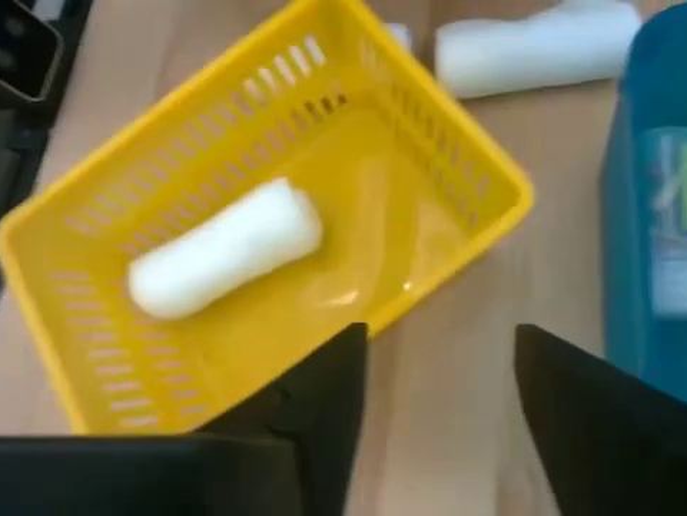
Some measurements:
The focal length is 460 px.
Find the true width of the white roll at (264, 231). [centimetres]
Close to 3 cm.
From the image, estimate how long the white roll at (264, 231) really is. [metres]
0.08 m.
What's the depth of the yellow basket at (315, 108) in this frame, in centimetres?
I'd estimate 21 cm.
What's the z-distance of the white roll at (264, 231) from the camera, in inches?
Approximately 7 in.
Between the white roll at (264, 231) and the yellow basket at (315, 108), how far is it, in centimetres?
6 cm or so.
